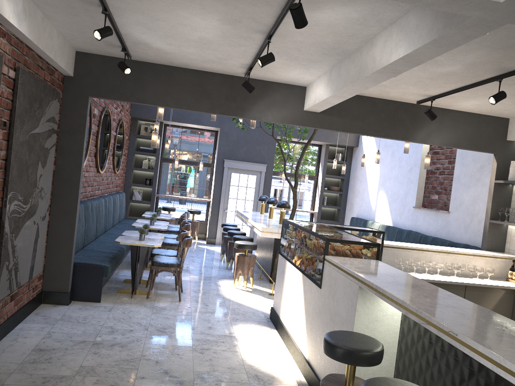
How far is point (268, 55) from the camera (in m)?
3.833
